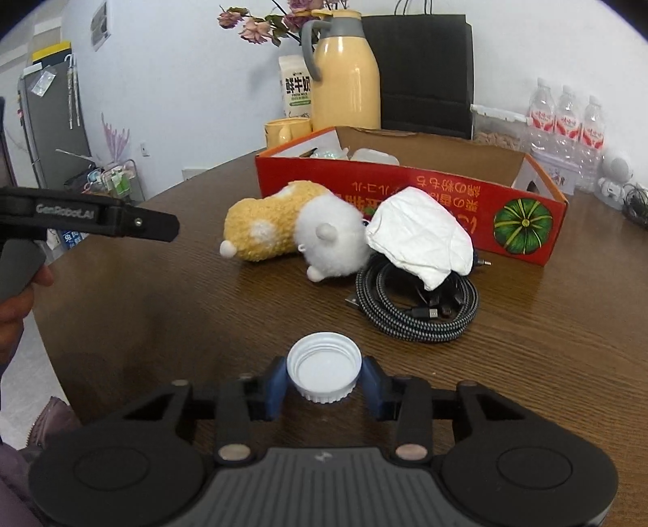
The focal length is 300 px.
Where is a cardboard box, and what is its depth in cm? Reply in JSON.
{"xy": [511, 209], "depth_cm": 22.3}
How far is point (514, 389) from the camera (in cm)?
14.9
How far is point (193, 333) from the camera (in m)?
0.203
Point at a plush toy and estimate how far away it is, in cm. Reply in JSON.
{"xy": [259, 227], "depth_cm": 23.4}
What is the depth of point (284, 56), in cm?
54.3
